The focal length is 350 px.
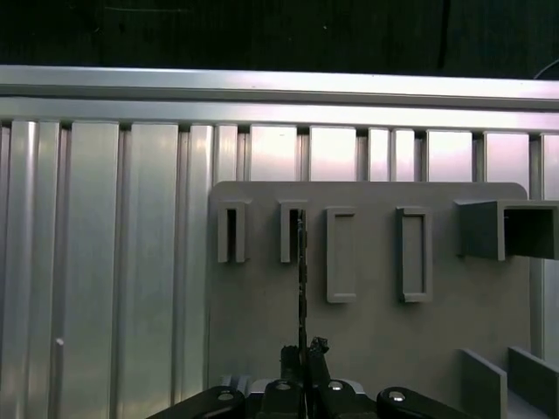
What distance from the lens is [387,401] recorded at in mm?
103

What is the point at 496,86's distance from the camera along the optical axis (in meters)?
0.232

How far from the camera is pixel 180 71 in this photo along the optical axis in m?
0.228

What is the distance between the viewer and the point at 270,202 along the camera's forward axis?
0.221m

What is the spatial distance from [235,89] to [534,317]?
0.252m

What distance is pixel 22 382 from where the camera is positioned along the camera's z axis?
222mm

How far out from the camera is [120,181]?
22.6cm

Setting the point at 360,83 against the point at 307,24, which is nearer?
the point at 360,83

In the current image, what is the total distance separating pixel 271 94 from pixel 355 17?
95.8 cm

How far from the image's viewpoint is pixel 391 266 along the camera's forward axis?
0.223 meters

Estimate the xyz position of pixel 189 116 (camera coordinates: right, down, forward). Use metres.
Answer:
(-0.059, -0.064, 0.228)

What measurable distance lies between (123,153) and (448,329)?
24.2cm

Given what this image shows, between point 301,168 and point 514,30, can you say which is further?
point 514,30

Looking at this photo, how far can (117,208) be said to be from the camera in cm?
22.6

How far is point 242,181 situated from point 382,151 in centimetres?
9.5

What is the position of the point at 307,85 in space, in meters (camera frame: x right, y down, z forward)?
(0.019, -0.086, 0.229)

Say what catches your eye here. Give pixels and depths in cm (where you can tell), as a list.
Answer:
- fixture [376, 333]: 22.2 cm
- ram [300, 262]
